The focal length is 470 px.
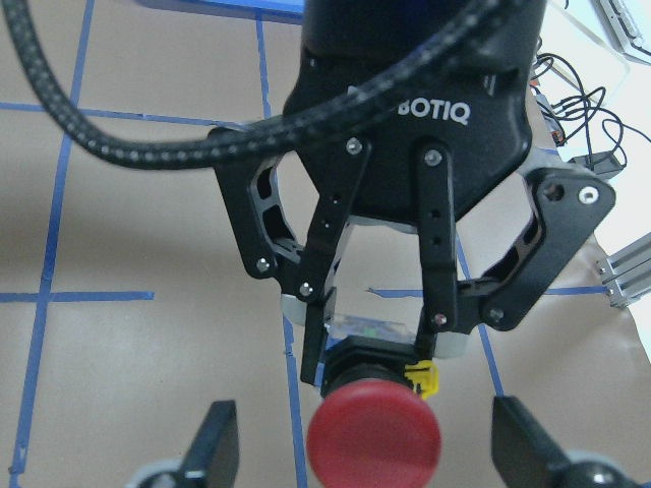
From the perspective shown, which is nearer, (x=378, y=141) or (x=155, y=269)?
(x=378, y=141)

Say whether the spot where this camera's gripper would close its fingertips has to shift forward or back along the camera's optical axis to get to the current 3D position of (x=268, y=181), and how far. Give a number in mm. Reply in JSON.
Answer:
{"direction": "forward", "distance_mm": 27}

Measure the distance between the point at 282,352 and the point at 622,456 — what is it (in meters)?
0.410

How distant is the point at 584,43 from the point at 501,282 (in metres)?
1.129

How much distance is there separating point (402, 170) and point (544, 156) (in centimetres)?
4.6

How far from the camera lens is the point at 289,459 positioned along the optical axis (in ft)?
1.460

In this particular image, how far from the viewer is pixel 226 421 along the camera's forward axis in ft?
0.432

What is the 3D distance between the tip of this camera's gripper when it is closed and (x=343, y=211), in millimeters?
69

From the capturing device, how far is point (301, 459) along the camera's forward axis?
0.451 m

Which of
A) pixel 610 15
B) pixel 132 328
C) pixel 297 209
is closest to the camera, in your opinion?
pixel 132 328

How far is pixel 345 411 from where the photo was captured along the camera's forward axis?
0.131 m

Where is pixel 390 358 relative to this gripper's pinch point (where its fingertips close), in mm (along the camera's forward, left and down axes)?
(9, -11, -17)

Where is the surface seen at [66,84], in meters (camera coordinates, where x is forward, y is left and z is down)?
(0.588, 0.325, -0.199)

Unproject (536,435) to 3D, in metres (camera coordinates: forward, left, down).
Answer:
(0.120, -0.053, 0.049)

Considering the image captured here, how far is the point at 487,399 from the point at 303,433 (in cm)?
21.5

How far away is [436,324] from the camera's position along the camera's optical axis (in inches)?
6.69

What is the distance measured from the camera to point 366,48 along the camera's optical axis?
135 millimetres

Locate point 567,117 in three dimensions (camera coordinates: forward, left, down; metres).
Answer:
(0.901, -0.456, -0.242)

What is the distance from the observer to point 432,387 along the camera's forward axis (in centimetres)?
18.0

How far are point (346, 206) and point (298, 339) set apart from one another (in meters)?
0.364

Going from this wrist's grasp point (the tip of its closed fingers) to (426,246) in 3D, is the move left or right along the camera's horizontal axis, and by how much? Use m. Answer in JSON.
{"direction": "right", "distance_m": 0.022}

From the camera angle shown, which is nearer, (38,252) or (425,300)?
(425,300)

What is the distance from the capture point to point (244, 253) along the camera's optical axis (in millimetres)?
185

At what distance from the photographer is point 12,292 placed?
17.95 inches

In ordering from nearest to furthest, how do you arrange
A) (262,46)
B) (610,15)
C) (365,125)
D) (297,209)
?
(365,125) → (297,209) → (262,46) → (610,15)

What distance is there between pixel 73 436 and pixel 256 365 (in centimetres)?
17.2

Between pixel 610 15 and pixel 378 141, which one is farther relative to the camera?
pixel 610 15
